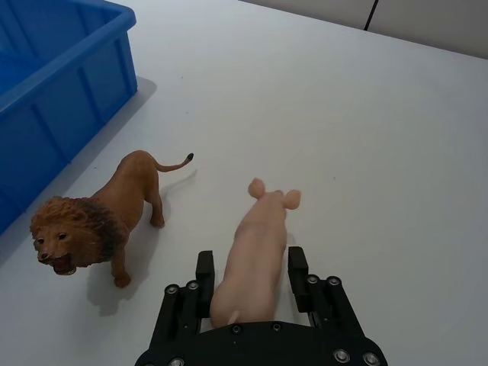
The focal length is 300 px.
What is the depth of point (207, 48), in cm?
34.7
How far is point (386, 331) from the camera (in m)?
0.169
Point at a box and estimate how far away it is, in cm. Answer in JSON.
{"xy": [69, 76], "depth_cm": 19.6}
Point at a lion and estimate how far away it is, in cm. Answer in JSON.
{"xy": [107, 214], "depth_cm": 13.8}
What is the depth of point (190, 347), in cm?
10.2
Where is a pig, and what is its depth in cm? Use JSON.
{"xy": [259, 237], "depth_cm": 15.8}
